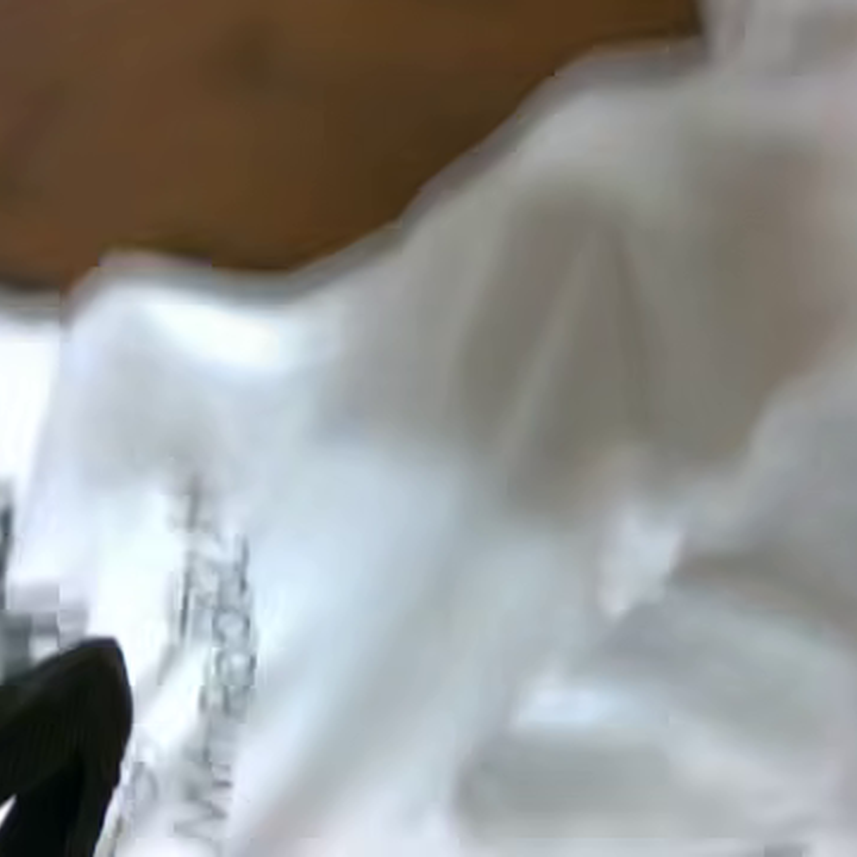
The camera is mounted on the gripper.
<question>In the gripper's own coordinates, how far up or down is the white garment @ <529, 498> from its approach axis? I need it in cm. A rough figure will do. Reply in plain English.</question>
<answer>The up/down offset of the white garment @ <529, 498> from the tool axis, in the gripper frame, is 4 centimetres down.</answer>
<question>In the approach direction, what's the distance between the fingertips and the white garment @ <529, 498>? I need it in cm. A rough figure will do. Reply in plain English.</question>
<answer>Along the gripper's pointing direction, the white garment @ <529, 498> lies ahead of the fingertips by 12 centimetres.</answer>
